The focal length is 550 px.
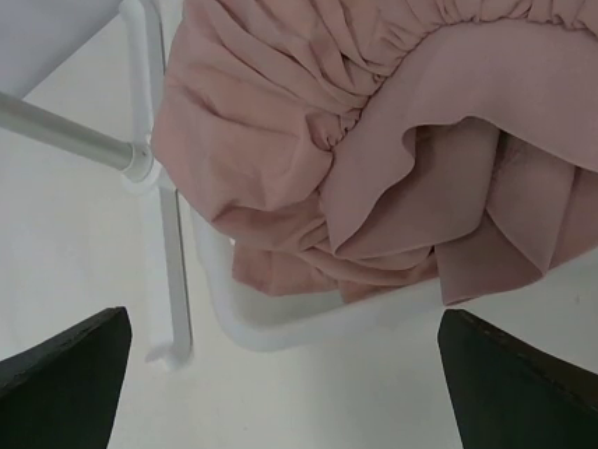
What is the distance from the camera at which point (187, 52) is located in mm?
308

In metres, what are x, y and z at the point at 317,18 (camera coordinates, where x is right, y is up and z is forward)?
(0.007, 0.085, 0.238)

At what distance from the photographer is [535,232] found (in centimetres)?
22.4

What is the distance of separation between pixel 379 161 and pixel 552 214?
0.070 metres

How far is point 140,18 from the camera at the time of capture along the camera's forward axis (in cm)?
58.1

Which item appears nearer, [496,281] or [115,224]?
[496,281]

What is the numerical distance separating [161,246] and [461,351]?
15.56 inches

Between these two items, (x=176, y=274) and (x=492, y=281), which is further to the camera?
(x=176, y=274)

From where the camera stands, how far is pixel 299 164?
26.9 cm

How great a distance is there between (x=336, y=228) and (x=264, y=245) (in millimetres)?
49

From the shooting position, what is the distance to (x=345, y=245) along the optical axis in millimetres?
270

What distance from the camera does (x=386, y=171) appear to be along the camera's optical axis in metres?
0.232

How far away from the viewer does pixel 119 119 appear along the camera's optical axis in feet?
1.945

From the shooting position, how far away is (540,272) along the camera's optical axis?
0.229 metres

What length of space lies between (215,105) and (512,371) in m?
0.236

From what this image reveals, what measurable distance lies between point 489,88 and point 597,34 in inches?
1.47

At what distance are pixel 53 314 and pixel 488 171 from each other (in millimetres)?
496

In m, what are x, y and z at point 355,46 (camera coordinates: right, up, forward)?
(0.022, 0.072, 0.233)

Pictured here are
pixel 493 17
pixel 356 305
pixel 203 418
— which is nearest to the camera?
pixel 493 17

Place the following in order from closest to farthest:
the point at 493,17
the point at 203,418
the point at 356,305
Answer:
1. the point at 493,17
2. the point at 356,305
3. the point at 203,418

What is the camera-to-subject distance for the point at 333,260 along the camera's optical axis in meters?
0.304

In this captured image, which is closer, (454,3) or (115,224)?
(454,3)

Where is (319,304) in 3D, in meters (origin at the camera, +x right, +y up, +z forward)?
(0.012, -0.048, 0.352)
